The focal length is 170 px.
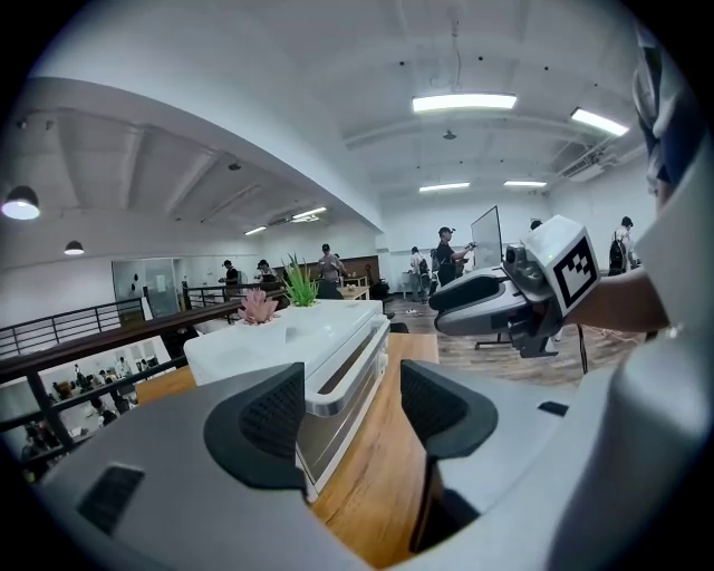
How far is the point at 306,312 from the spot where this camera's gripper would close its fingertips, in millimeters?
173

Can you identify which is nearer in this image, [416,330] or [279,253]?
[416,330]

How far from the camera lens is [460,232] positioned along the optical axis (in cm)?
446.7

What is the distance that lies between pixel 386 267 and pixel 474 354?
12.905 feet

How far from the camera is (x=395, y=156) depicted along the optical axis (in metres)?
3.146

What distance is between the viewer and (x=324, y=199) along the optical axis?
2.248 m

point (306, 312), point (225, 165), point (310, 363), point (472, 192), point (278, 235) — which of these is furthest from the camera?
point (278, 235)

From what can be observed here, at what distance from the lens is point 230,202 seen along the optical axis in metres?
3.672

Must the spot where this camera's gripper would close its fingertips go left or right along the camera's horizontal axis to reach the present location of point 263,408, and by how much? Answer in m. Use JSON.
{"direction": "left", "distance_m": 0.042}

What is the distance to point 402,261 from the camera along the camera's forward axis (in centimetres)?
515.8

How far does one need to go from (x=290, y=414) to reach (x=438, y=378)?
0.071m

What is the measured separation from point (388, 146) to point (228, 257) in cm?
568.5

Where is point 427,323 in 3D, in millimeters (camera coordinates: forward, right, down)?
(2883, 1320, 769)

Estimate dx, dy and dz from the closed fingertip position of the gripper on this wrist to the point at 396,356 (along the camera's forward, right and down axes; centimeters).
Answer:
(53.6, 16.0, 25.2)

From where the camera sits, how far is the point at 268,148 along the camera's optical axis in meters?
1.064

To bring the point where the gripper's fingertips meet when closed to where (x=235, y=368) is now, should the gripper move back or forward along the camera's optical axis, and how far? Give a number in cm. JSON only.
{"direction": "forward", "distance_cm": 5.3}

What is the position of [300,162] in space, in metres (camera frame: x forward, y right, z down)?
(1.479, -0.566, -1.240)

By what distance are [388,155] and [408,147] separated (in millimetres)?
464

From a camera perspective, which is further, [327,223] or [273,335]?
[327,223]

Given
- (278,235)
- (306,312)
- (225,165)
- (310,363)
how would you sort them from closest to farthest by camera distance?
1. (310,363)
2. (306,312)
3. (225,165)
4. (278,235)

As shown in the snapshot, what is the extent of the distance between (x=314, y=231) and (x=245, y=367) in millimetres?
5802

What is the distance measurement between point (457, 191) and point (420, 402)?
5954 millimetres

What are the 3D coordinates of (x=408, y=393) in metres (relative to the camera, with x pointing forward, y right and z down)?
(0.081, 0.029, 0.061)

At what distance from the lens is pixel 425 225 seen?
4.746 metres

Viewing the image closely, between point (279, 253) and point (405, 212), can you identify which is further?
point (279, 253)

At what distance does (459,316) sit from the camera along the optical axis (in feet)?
0.516

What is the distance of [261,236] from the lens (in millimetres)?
5537
